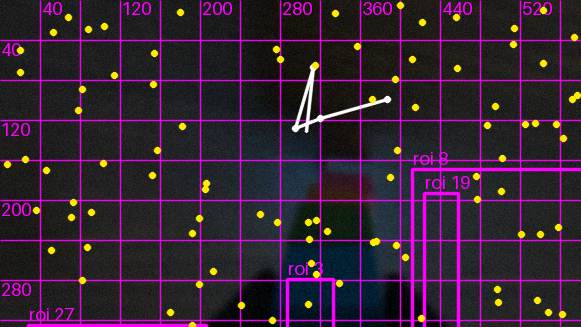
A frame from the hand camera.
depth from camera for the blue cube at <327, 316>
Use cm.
Around 8.4 cm.

